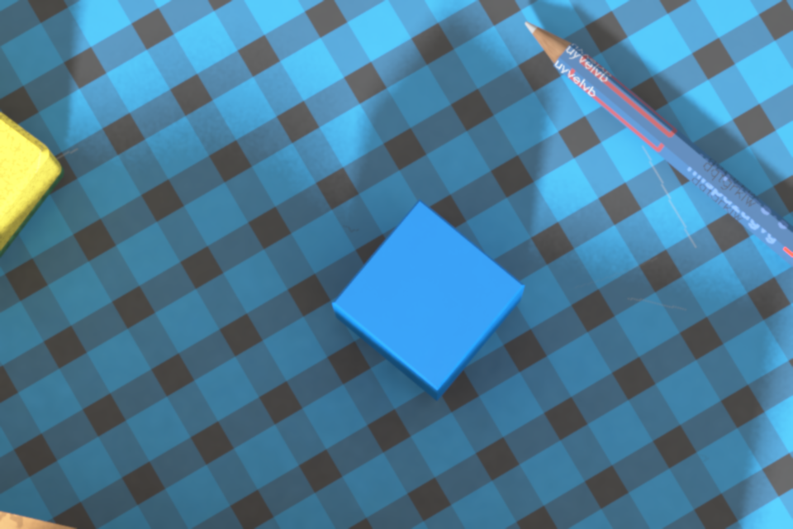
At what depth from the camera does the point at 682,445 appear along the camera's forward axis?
34.28 inches

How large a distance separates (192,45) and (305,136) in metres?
0.04

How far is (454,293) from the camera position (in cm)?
83.7

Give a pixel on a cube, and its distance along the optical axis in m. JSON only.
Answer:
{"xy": [428, 299], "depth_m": 0.837}

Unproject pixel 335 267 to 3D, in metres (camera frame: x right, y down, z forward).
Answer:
(-0.019, 0.001, 0.879)

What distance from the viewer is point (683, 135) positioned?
878mm

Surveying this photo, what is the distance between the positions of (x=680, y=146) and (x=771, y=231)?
0.124 ft

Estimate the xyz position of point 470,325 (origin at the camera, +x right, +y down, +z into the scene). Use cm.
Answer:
(2.1, 1.8, 83.6)

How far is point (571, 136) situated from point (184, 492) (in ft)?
0.53

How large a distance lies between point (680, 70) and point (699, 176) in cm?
3.6

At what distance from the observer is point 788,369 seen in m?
0.87

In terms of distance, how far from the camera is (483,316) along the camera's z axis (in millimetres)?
836

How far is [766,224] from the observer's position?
870 millimetres

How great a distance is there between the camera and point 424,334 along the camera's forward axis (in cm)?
83.6

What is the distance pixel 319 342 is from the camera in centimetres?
87.6
